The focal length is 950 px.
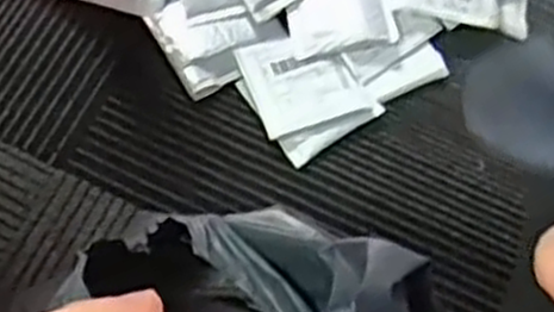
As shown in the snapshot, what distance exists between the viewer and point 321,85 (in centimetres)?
95.9

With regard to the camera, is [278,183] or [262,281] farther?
[278,183]

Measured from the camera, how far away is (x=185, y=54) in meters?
0.971

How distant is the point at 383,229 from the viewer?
88.0 centimetres

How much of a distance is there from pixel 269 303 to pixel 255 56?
0.450m

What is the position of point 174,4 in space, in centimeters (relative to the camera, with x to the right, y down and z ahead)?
(-10.6, -15.6, 97.5)

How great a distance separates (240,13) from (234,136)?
132 mm

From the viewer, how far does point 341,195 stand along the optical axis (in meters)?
0.912

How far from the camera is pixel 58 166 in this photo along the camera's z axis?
0.919m

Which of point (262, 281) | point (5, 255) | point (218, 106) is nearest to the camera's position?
point (262, 281)

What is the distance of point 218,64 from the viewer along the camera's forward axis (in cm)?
96.1

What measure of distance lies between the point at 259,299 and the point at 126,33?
1.612 ft

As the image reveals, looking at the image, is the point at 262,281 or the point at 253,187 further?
the point at 253,187

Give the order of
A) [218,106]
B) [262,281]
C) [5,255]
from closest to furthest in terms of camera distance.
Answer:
[262,281], [5,255], [218,106]

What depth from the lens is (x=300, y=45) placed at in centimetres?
97.7

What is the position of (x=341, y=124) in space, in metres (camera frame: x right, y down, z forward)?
(0.064, -0.031, 0.952)

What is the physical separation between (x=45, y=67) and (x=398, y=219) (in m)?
0.389

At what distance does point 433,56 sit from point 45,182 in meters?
0.412

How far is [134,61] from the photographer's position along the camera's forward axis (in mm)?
972

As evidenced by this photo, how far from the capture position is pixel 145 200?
911 mm

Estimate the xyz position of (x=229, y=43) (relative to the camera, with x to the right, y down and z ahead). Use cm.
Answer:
(-4.9, -11.6, 97.5)

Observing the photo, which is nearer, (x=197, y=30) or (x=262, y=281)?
(x=262, y=281)

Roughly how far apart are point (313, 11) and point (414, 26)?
103 mm
